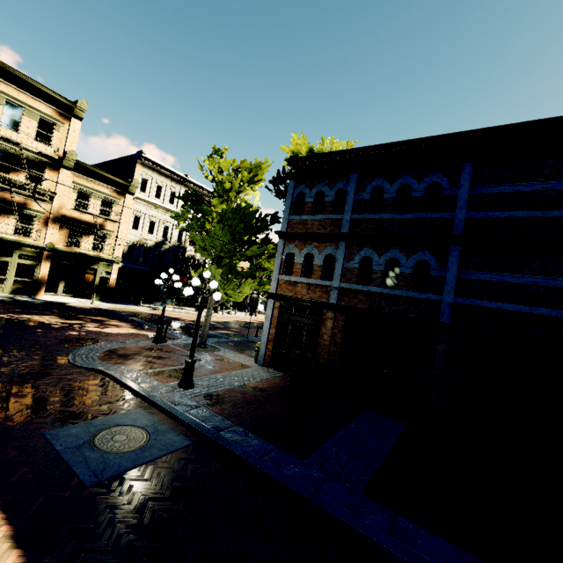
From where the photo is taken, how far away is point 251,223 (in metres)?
13.9

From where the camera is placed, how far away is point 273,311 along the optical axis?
12.9 metres

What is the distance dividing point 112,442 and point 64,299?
72.4ft

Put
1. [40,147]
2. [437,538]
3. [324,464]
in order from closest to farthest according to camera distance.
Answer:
[437,538]
[324,464]
[40,147]

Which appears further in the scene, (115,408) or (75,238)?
(75,238)

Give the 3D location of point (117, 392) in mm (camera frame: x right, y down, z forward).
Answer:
(-4608, 3125, 7906)

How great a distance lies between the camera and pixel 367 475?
5.79 metres

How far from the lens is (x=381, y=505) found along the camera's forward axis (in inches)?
195

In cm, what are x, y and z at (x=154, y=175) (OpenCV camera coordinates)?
(-1271, -1060, 2816)

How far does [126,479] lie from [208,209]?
41.0 ft

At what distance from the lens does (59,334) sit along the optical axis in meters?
12.8

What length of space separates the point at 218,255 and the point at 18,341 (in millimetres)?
8499

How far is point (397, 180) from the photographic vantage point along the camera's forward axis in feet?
34.9

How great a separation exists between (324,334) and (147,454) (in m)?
7.33

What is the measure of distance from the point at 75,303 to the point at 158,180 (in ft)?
47.0

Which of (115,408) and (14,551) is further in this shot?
(115,408)

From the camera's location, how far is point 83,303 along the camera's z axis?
2242 centimetres

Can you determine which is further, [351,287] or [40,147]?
[40,147]

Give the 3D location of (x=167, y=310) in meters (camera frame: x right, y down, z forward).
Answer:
(-11.07, 2.78, 27.36)

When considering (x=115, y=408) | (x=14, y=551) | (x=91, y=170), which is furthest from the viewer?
(x=91, y=170)

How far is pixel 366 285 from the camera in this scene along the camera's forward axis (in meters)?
10.9

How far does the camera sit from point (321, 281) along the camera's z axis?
11719mm

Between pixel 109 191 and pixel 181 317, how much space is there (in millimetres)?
12686
